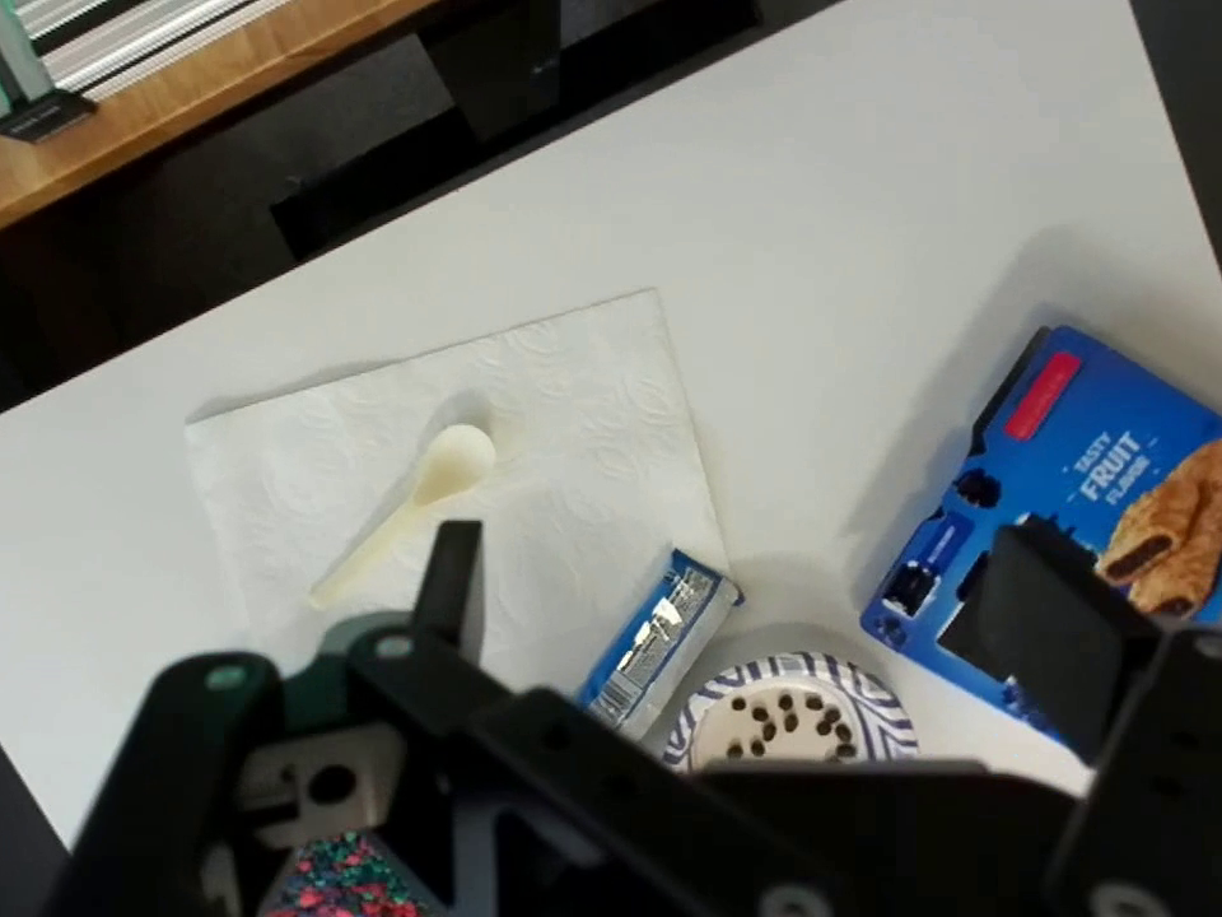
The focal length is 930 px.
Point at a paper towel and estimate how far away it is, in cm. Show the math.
Position in the image: (592, 501)
Opposite edges: (240, 597), (700, 464)
Span in pixels = √((700 - 240)² + (597 - 464)²) = 479 px
Actual span ≈ 28.2 cm
Distance from the camera = focal length × actual span / span in pixels = 930 × 28.2 / 479 = 54.8 cm
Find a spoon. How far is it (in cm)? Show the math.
Position in the image: (456, 462)
Opposite edges: (313, 603), (484, 432)
Span in pixels = √((484 - 313)² + (603 - 432)²) = 242 px
Actual span ≈ 14.4 cm
Distance from the camera = focal length × actual span / span in pixels = 930 × 14.4 / 242 = 55.3 cm
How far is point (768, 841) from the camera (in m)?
0.07
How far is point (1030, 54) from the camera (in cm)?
49.0
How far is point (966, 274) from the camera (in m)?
0.51
